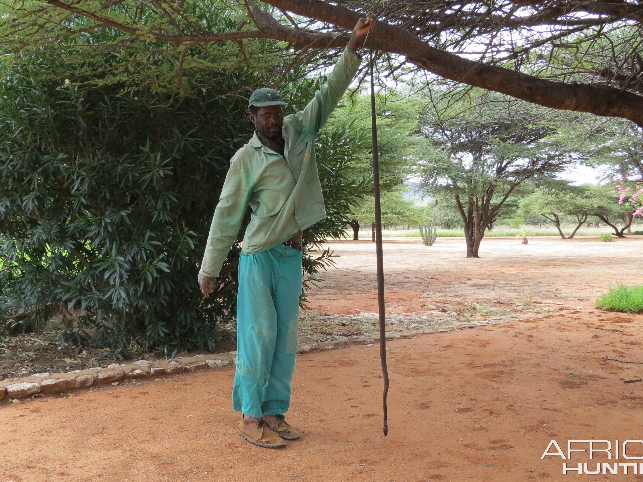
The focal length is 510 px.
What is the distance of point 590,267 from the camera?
52.5 ft

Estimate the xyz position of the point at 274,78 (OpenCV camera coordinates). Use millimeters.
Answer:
(-432, -1486, 4656)

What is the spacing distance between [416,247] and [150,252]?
2493 cm

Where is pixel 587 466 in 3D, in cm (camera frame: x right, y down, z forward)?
(127, 109, 257)

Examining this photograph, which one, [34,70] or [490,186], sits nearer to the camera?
[34,70]

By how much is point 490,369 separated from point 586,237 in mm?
39118

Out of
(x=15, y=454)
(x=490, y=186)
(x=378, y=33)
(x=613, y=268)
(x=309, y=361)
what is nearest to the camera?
(x=15, y=454)

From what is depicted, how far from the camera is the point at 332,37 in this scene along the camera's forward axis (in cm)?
363

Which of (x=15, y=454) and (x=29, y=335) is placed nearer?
(x=15, y=454)

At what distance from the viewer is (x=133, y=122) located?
4525mm

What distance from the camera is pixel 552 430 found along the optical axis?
307cm

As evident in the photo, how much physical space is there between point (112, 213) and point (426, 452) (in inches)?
125

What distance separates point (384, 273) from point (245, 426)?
476 inches

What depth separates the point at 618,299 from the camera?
812 centimetres

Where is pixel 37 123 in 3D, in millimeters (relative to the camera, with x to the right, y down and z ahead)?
(-2444, -1013, 4228)

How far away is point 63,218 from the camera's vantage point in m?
4.56

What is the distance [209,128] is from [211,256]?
2179 millimetres

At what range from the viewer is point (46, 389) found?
3.70m

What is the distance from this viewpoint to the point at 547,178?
18854mm

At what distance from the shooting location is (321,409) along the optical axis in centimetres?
346

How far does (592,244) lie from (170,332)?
3036 cm

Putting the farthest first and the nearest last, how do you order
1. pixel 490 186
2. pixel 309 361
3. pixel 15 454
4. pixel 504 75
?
1. pixel 490 186
2. pixel 309 361
3. pixel 504 75
4. pixel 15 454

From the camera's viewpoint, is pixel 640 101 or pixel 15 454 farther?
pixel 640 101
